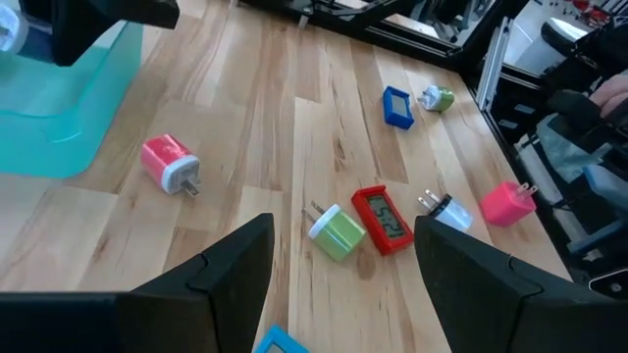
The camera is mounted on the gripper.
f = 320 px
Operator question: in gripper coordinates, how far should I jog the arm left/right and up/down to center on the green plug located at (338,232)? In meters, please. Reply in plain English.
To center the green plug located at (338,232) on the tool axis, the gripper moves 0.007 m right and 0.068 m down.

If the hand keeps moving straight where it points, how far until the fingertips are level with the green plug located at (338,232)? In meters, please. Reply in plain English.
Only counting the approach direction, the green plug located at (338,232) is forward of the fingertip plane by 0.121 m.

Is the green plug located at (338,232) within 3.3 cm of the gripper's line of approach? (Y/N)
N

